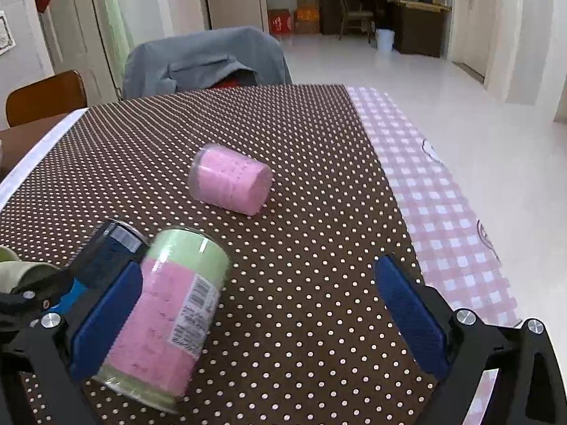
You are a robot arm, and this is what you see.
- What is the distance between the camera and the smaller pink canister (cm)? Roughly is fine. Use a full sentence.
- As far as I can tell, the smaller pink canister is 28 cm from the camera.
- What size is the smaller pink canister along its longest edge (cm)? Roughly is fine. Use a full sentence.
- Measured along its longest side, the smaller pink canister is about 8 cm.
- To pick up the smaller pink canister, how wide is it across (cm)? Roughly is fine. Use a full sentence.
- A grasp on the smaller pink canister requires a jaw opening of about 6 cm.
